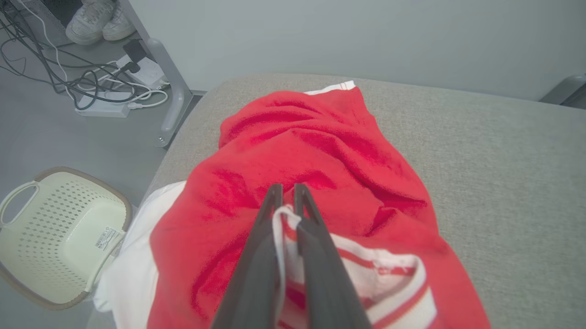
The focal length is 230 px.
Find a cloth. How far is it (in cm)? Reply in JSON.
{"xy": [304, 138], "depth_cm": 14.2}
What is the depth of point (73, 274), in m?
0.54
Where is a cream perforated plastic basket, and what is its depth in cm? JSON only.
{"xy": [62, 236], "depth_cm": 57.5}
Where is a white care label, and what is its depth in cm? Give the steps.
Location: (108, 236)
Edges: (96, 246), (114, 229)
Size in the image = sqrt((114 - 96)**2 + (246 - 229)**2) = 25 px
True size ~ 6.4 cm
Depth = focal length * true size / size in the image = 230 * 6.4 / 25 = 58.9 cm
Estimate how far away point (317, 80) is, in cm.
27.8
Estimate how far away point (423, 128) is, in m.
0.23
